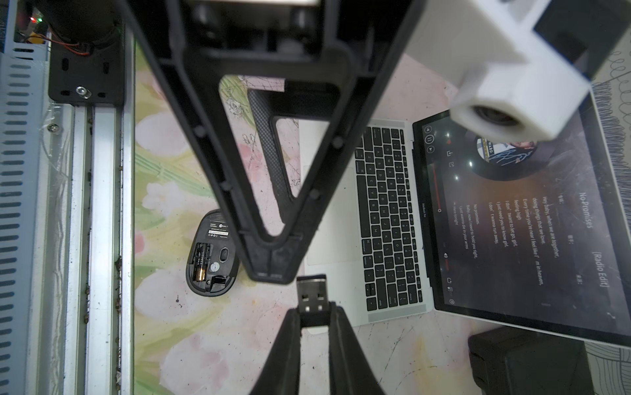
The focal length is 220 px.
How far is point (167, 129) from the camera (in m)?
0.300
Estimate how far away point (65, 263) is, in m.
0.247
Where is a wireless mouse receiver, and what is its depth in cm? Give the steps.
Position in the image: (310, 291)
Edges: (311, 276), (316, 326)
Apparent span = √((316 - 311)² + (326 - 276)²) = 50 px
True span ≈ 2.0 cm
Distance from the camera = focal length · true span / apparent span = 220 · 2.0 / 50 = 8.8 cm
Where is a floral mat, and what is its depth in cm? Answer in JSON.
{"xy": [212, 341], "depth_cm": 27.5}
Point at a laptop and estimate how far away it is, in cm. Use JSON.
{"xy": [385, 212], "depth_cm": 36.3}
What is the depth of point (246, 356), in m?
0.283
